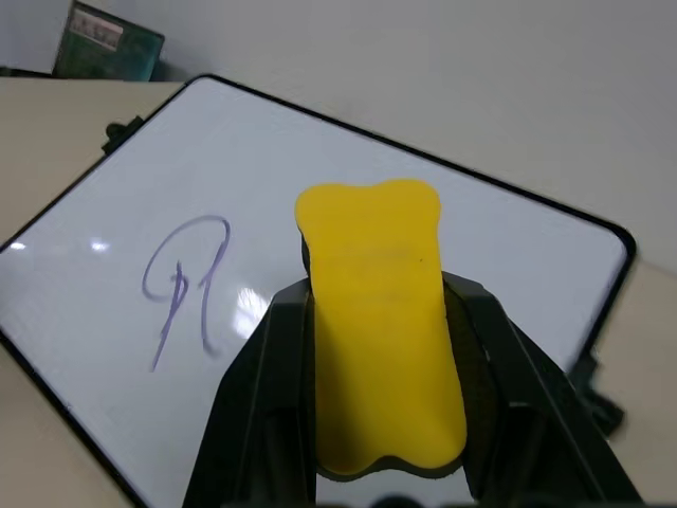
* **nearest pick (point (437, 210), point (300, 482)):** Point (300, 482).
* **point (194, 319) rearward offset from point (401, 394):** 121 millimeters.
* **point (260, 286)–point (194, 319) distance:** 36 millimeters.
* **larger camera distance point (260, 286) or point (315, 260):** Point (260, 286).
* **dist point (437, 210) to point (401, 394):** 45 millimeters.
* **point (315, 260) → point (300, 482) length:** 45 millimeters.
